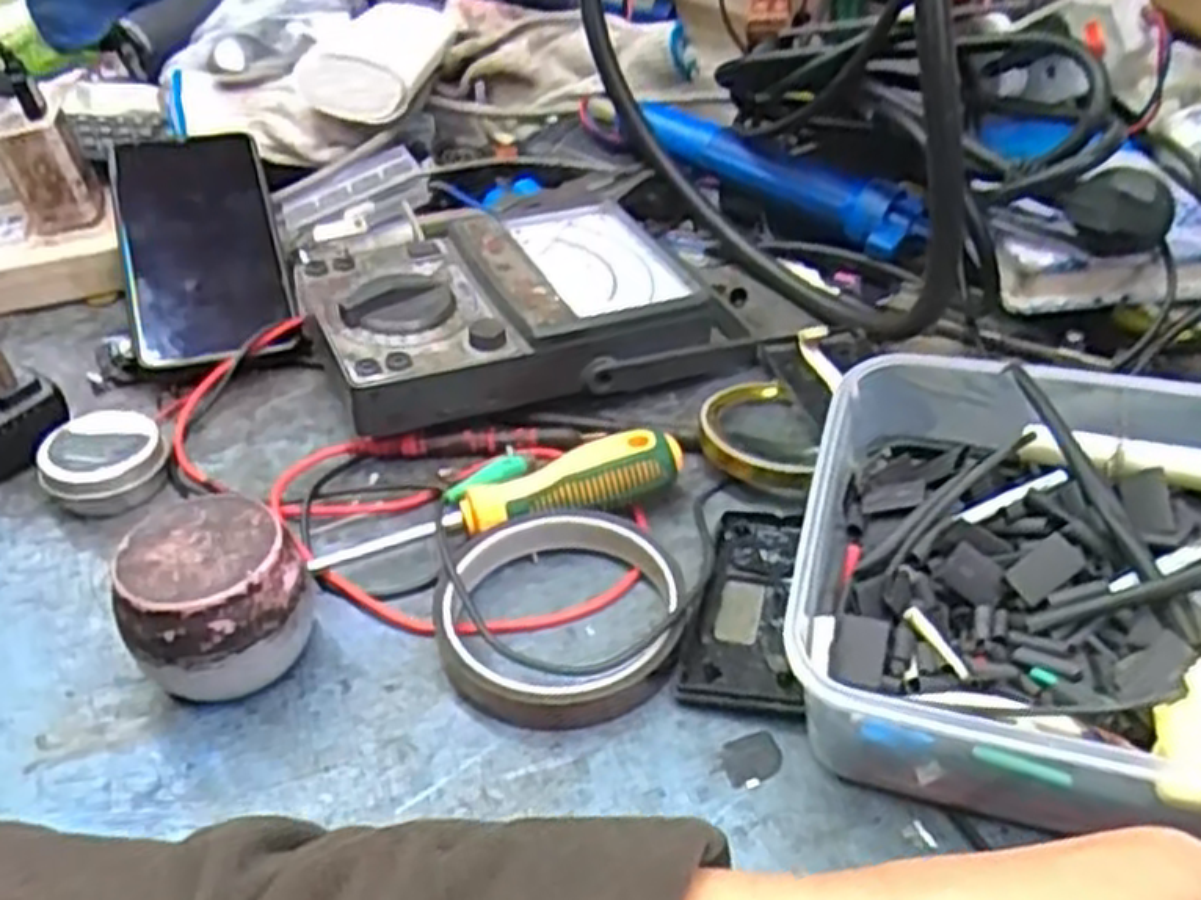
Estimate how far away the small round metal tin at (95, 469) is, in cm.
47.5
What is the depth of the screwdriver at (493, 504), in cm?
43.2
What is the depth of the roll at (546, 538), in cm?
39.5
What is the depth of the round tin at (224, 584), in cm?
38.6
